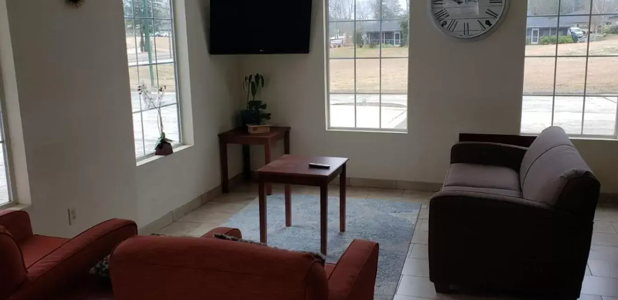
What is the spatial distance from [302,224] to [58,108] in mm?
1977

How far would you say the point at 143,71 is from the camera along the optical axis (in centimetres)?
409

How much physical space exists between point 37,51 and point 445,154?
3.49 m

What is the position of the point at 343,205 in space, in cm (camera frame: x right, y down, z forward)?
(26, 42, 402)

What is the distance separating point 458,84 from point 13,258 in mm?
3895

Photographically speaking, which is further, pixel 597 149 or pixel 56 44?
pixel 597 149

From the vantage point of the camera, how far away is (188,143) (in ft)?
15.3

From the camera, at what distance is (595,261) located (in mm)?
3448

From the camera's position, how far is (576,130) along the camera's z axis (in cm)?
470

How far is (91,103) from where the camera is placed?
3.39 meters

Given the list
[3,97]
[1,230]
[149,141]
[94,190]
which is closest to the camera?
[1,230]

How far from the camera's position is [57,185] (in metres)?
3.16

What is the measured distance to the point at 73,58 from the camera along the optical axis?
10.5ft

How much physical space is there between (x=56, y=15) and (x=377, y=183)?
3257 millimetres

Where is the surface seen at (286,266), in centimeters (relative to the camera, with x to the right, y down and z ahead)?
(-6, 31, 144)

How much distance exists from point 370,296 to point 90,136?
213 centimetres

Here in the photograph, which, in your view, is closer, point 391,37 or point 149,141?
point 149,141

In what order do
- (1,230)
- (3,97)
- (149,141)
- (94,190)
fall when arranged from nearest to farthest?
(1,230)
(3,97)
(94,190)
(149,141)

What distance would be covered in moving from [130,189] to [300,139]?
6.74ft

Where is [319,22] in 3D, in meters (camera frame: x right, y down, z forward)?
(0.10, -1.22, 5.10)

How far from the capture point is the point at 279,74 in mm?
5346

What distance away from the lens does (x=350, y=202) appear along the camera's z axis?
4808 mm

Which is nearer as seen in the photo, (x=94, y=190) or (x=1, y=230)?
(x=1, y=230)
